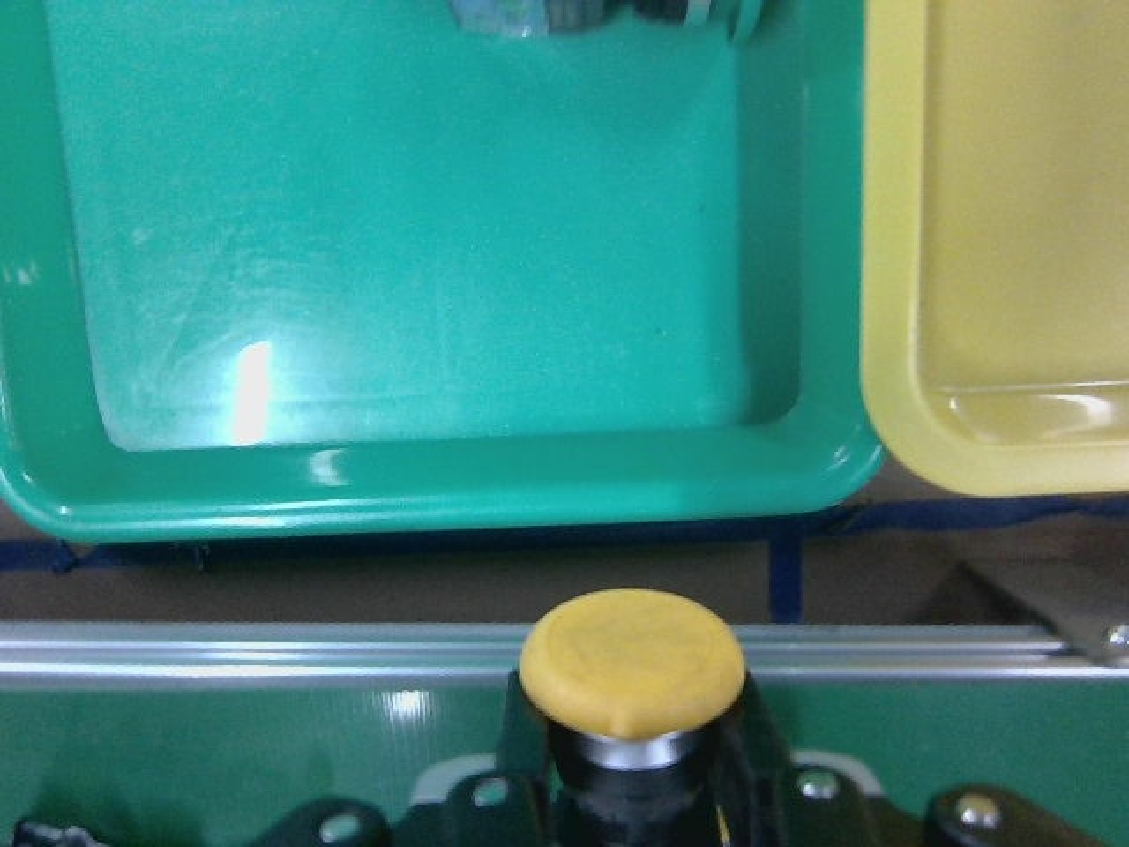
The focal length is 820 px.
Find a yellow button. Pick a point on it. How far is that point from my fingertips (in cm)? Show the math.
Where the fingertips would meet: at (628, 719), depth ≈ 16.0 cm
Yellow button: at (625, 662), depth ≈ 13.9 cm
Ahead = object depth - fingertip depth = 13.9 - 16.0 = -2.1 cm
Right of the fingertips ≈ -0.2 cm
Down from the fingertips ≈ -1.7 cm
Total distance = √(ahead² + right² + down²) = √((-2.1)² + (-0.2)² + (-1.7)²) = 2.7 cm
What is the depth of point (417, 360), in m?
0.24
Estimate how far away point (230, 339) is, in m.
0.24
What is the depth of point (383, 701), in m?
0.19
